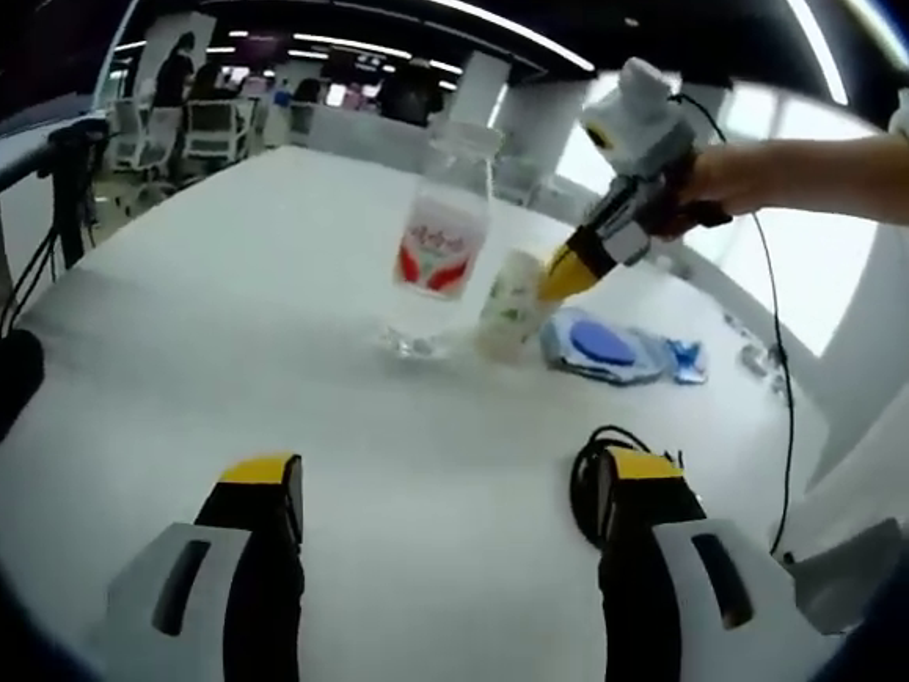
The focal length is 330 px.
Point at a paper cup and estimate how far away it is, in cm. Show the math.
Pixel: (512, 316)
Edges: (488, 295), (543, 323)
Apparent size = sqrt((543 - 488)^2 + (323 - 295)^2) = 62 px
True size ≈ 5.3 cm
Depth = focal length * true size / apparent size = 330 * 5.3 / 62 = 28.2 cm
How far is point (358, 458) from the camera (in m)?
0.17
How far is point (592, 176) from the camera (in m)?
3.50
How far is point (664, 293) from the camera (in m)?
0.89
